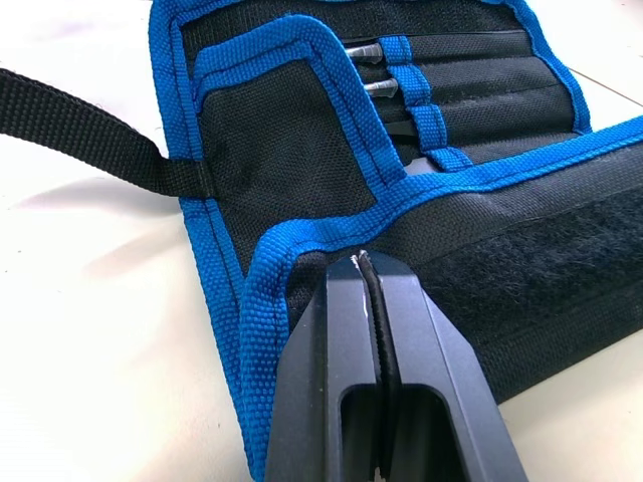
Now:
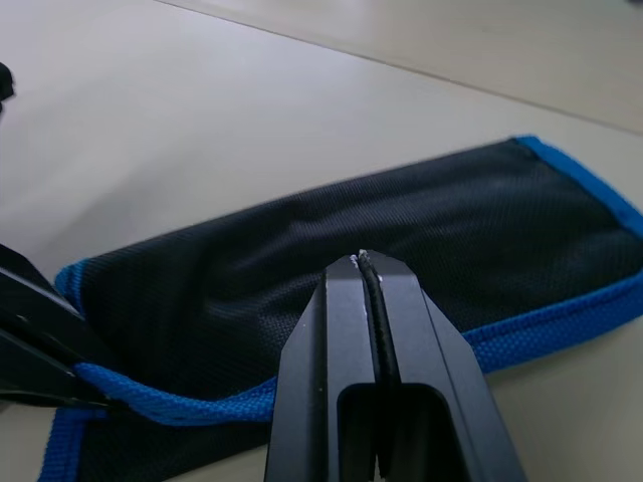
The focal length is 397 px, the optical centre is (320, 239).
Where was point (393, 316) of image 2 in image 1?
on the gripper
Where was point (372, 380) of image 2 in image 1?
on the gripper
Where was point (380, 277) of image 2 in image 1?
on the gripper
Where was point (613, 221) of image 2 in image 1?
out of view
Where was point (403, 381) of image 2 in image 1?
on the gripper
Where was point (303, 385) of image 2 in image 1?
on the gripper
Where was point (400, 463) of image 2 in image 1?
on the gripper
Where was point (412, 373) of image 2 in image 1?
on the gripper
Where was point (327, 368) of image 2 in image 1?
on the gripper
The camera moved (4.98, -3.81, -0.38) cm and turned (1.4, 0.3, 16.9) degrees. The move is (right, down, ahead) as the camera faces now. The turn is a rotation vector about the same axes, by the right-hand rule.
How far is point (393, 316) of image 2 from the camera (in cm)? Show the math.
Same point in image 1: it moves with the camera, so can't triangulate
Depth by eye: about 6.8 cm
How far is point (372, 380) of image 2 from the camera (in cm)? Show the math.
Same point in image 1: it moves with the camera, so can't triangulate
Depth by eye: about 5.8 cm
